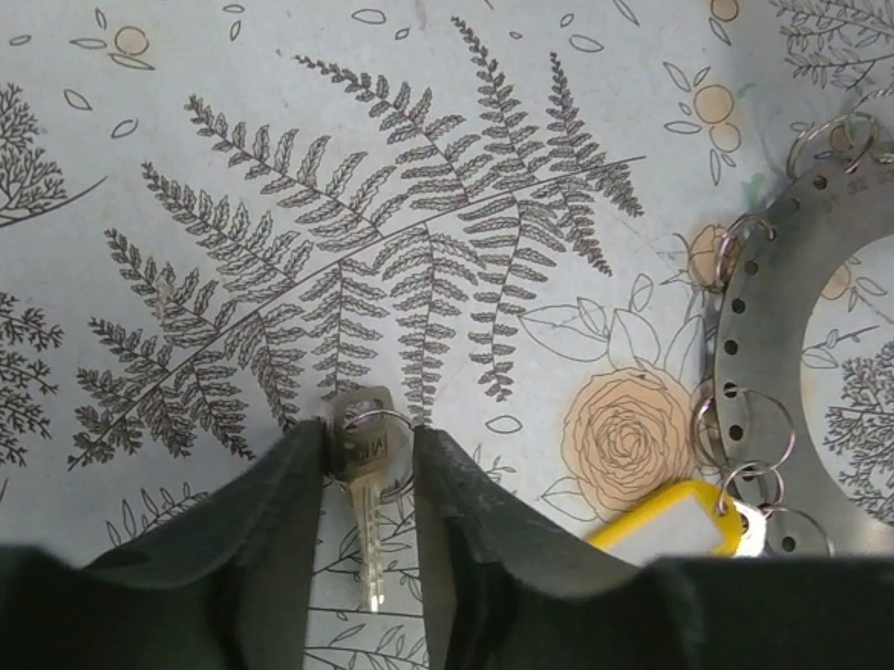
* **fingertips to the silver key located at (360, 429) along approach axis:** 0.3in.
